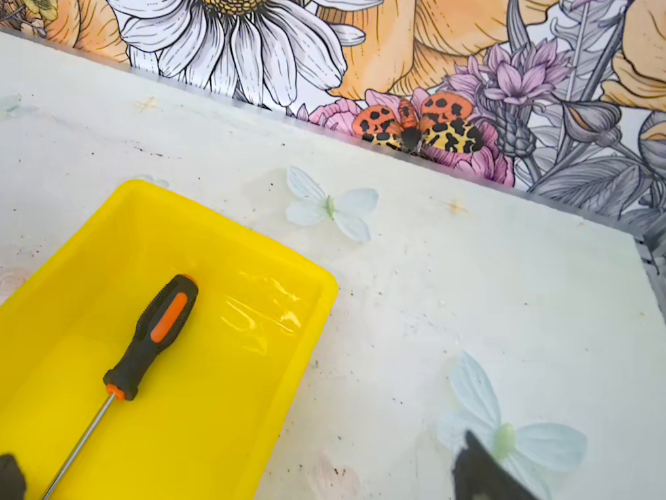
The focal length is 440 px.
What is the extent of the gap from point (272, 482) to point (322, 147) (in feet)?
1.161

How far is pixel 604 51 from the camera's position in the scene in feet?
1.614

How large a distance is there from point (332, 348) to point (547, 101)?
0.362 metres

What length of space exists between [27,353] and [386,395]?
265 millimetres

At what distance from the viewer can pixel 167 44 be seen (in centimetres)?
54.0

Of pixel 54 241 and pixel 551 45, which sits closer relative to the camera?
pixel 54 241

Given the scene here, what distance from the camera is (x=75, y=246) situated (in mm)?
270

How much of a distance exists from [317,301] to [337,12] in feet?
1.107

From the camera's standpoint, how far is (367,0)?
18.89 inches

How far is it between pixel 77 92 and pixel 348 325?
0.413 metres

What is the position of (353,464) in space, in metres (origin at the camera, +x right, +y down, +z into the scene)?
(0.010, 0.139, 0.324)

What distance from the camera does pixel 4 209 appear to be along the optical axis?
35.5 centimetres

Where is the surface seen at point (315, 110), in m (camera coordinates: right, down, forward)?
(-0.027, -0.172, 0.580)

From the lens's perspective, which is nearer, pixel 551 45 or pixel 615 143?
pixel 551 45

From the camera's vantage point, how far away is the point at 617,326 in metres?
0.486

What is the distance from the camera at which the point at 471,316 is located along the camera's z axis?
0.442 meters

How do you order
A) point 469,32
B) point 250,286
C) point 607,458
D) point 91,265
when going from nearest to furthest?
point 91,265, point 250,286, point 607,458, point 469,32

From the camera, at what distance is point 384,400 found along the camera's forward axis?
36.2 cm

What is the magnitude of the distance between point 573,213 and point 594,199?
0.052 meters

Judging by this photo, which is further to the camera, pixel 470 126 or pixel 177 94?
pixel 470 126

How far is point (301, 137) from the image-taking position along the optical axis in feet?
1.767

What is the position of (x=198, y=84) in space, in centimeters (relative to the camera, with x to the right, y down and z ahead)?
(-18.9, -21.5, 57.6)

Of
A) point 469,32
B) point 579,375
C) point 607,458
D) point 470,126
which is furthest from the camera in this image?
point 470,126
